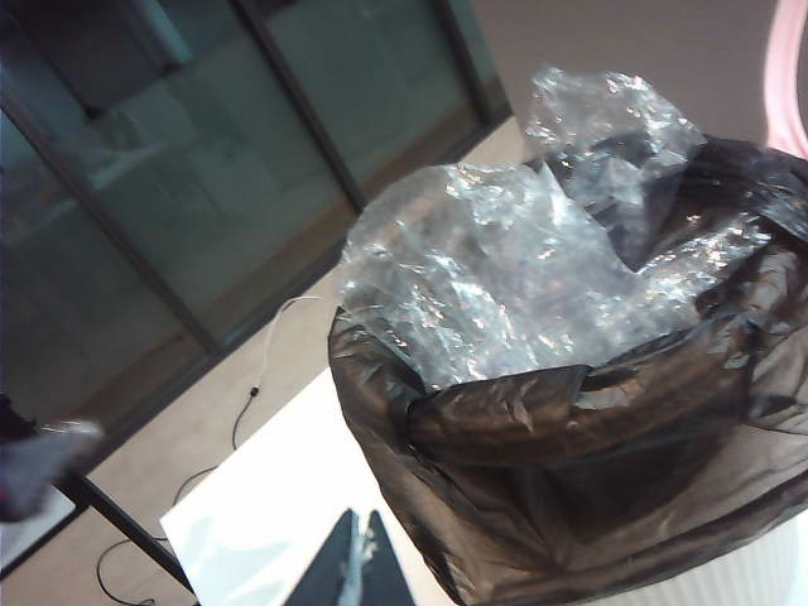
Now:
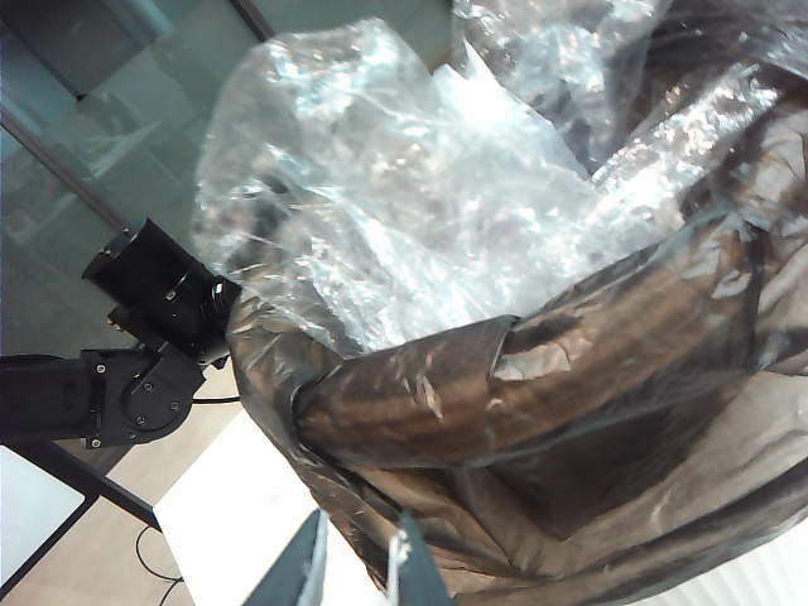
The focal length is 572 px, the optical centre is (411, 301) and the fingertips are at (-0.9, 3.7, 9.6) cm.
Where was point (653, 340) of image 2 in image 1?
[684, 391]
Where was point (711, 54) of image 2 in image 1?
[725, 199]
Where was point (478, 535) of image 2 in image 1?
[529, 531]
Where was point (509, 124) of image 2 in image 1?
[575, 226]
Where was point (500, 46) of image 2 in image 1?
[560, 160]
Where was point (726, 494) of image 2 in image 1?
[718, 511]
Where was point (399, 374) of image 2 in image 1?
[500, 398]
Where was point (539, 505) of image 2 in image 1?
[577, 513]
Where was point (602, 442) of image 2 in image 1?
[631, 467]
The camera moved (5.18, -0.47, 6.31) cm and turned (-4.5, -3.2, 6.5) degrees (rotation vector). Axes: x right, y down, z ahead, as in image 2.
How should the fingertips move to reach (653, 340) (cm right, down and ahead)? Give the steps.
Match in image 1: (684, 391)
Lens distortion: small
Without the rotation = (684, 391) rotated by (4.5, 3.2, -6.5) degrees = (728, 314)
Disparity in x = 728 − 653 = 75 px
Pixels from centre = 728 − 411 = 317 px
Depth = (focal length × move right − pixels from centre × move ahead) / disparity = (572 × 5.18 − 317 × 6.31) / 75 = (2962.96 − 2000.27) / 75 = 962.69 / 75 = 12.8 cm
Right of the camera = (x − centre x) × depth / focal length = (653 − 411) × 12.8 / 572 = 5.4 cm
Down from the camera = (y − centre y) × depth / focal length = (340 − 301) × 12.8 / 572 = 0.9 cm
From the fingertips = (right, down, depth) − fingertips = (5.4, 0.9, 12.8) − (-0.9, 3.7, 9.6) = (6.3, -2.8, 3.2) cm
If I closed now, would that point be between the fingertips? no
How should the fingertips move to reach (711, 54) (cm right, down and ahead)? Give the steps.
Match in image 1: (725, 199)
Lens distortion: small
Without the rotation = (725, 199) rotated by (4.5, 3.2, -6.5) degrees = (758, 109)
Disparity in y = 109 − 54 = 55 px
Pixels from centre = 109 − 301 = -192 px
Depth = (focal length × move down − pixels from centre × move ahead) / disparity = (572 × (-0.47) − (-192) × 6.31) / 55 = (-268.84 − (-1211.52)) / 55 = 942.68 / 55 = 17.1 cm
Right of the camera = (x − centre x) × depth / focal length = (711 − 411) × 17.1 / 572 = 9.0 cm
Down from the camera = (y − centre y) × depth / focal length = (54 − 301) × 17.1 / 572 = -7.4 cm
From the fingertips = (right, down, depth) − fingertips = (9.0, -7.4, 17.1) − (-0.9, 3.7, 9.6) = (9.9, -11.1, 7.5) cm
If I closed now, would that point be between the fingertips? no
